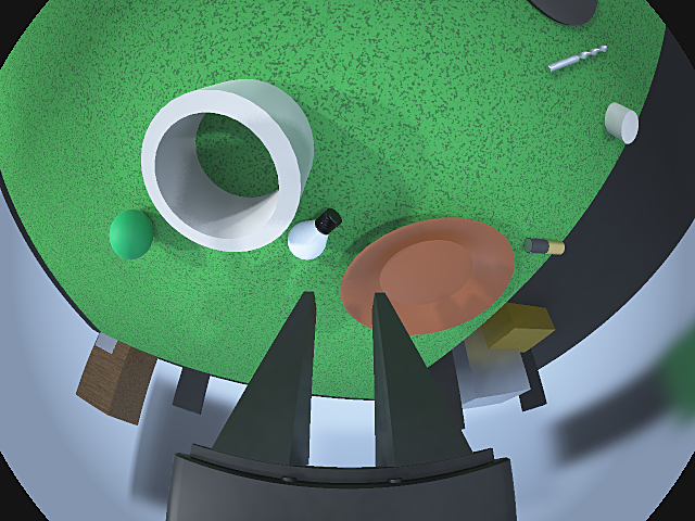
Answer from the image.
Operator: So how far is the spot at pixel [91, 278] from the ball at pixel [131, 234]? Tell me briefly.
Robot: About 0.28 m, straight-line.
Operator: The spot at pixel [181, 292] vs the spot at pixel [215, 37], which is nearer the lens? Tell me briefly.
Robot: The closer one is the spot at pixel [215, 37].
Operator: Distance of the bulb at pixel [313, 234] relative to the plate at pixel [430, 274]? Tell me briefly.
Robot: 0.12 m
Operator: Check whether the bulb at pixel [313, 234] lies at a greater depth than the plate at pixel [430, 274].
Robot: No
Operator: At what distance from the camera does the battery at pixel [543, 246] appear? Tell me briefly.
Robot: Looks like 0.18 m.
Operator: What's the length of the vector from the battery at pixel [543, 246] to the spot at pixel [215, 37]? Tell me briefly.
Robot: I get 0.30 m.
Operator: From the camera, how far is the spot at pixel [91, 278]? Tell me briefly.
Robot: Roughly 0.26 m from the viewpoint.
